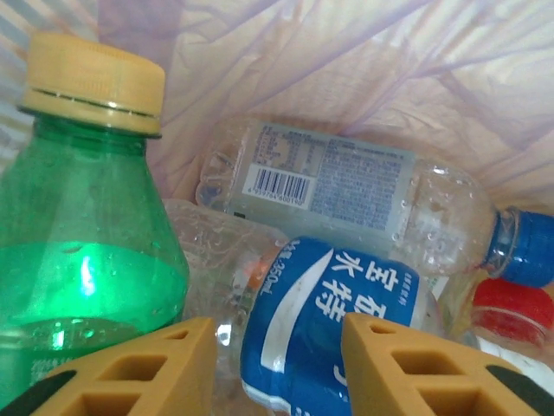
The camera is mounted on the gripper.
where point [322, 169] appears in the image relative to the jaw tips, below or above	above
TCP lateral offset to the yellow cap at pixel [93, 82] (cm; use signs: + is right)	-3.8
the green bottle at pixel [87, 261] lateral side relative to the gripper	left
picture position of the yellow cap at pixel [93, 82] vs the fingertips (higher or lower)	higher
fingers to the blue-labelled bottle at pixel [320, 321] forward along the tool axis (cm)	0.5
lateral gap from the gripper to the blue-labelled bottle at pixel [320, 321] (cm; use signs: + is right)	1.3
